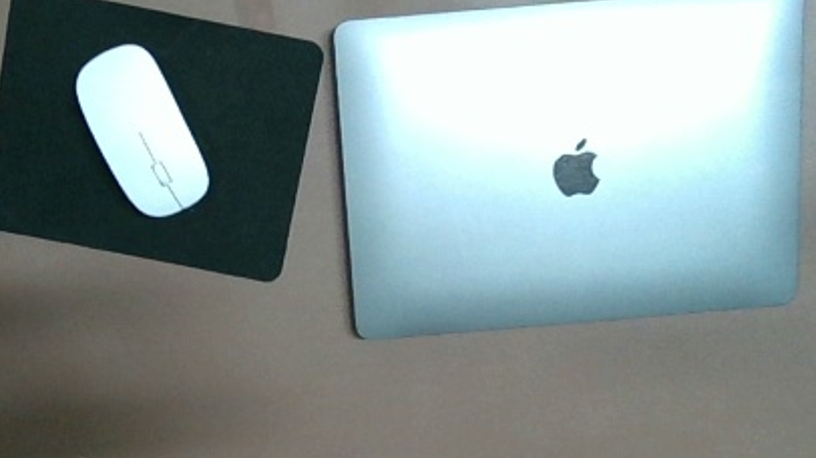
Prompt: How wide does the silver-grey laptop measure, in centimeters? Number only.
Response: 20.9

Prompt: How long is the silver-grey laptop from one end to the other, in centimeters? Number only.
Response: 30.0

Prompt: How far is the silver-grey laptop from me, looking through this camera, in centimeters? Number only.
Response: 51.3

